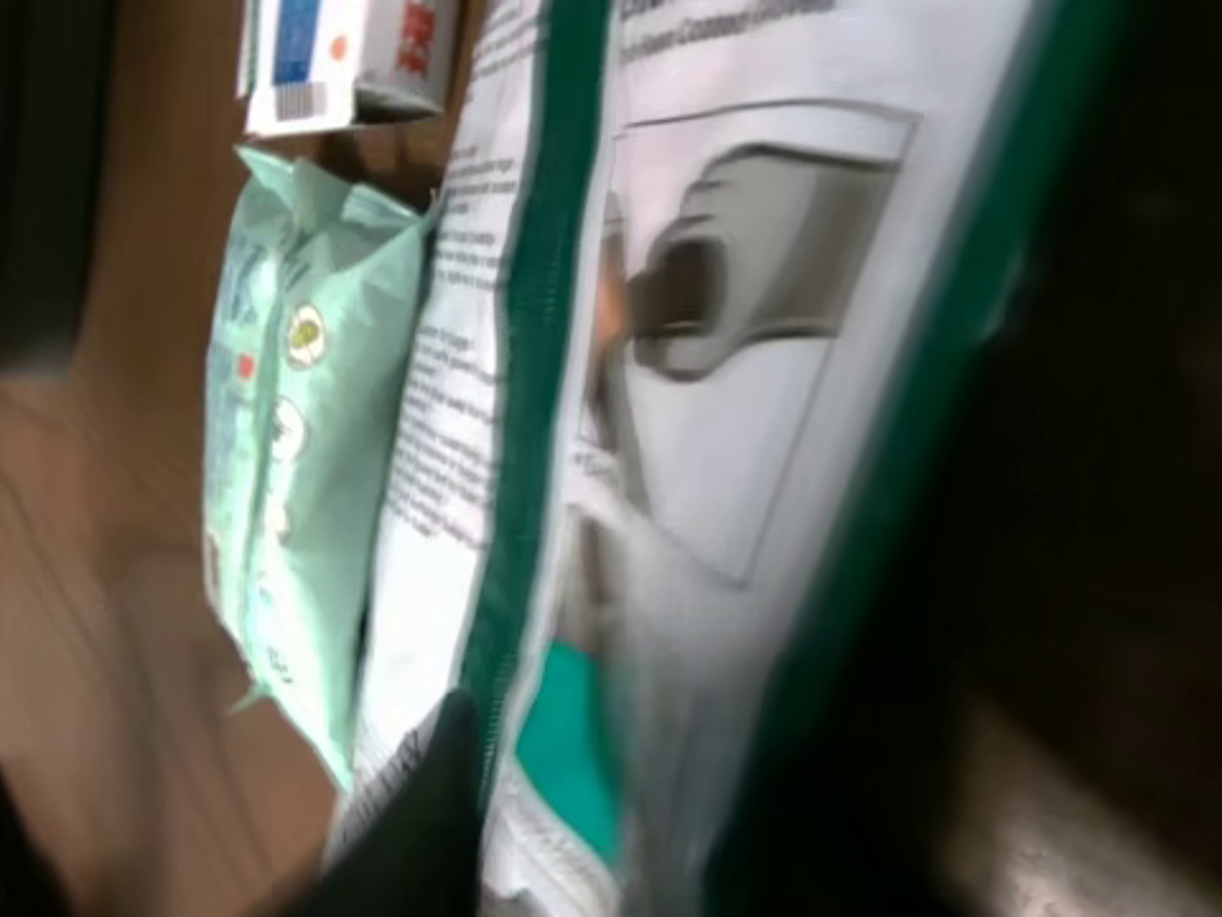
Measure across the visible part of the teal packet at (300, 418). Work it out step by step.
True size ~ 12.4 cm
Endpoints: (260, 696), (335, 177)
Apparent size = sqrt((335 - 260)**2 + (696 - 177)**2) = 524 px
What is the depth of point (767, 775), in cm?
7.2
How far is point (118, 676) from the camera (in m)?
0.318
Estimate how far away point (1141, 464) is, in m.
0.093
